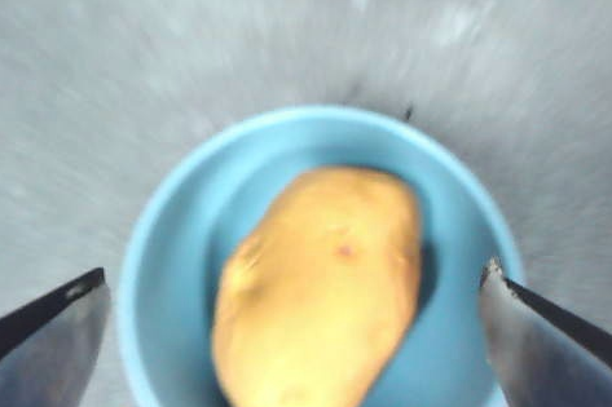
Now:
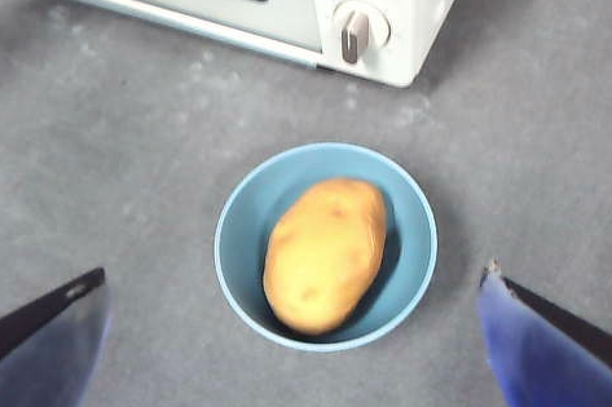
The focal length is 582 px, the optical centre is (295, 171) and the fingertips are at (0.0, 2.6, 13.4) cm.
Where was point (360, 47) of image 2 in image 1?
out of view
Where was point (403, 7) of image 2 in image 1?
out of view
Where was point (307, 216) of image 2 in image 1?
[290, 253]
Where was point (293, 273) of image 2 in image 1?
[264, 362]
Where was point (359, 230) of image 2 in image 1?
[381, 286]
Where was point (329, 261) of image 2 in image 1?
[329, 347]
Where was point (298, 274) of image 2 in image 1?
[273, 365]
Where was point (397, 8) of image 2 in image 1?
out of view
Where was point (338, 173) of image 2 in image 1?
[344, 157]
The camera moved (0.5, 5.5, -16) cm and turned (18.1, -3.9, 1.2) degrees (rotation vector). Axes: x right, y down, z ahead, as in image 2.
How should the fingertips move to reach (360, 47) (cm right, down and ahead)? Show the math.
Same point in image 1: out of view, so can't triangulate
Depth ~ 35.0 cm
Right of the camera = (x - centre x) * depth / focal length = (360 - 295) * 35.0 / 582 = 3.9 cm
Down from the camera = (y - centre y) * depth / focal length = (47 - 171) * 35.0 / 582 = -7.5 cm
From the fingertips = (right, down, depth) - fingertips = (3.9, -7.5, 35.0) - (0.0, 2.6, 13.4) = (3.9, -10.1, 21.6) cm
Between the fingers? no
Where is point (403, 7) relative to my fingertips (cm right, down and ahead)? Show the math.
Same point in image 1: out of view, so can't triangulate
Depth ~ 32.7 cm
Right of the camera = (x - centre x) * depth / focal length = (403 - 295) * 32.7 / 582 = 6.1 cm
Down from the camera = (y - centre y) * depth / focal length = (7 - 171) * 32.7 / 582 = -9.2 cm
From the fingertips = (right, down, depth) - fingertips = (6.1, -9.2, 32.7) - (0.0, 2.6, 13.4) = (6.1, -11.8, 19.3) cm
Between the fingers? no
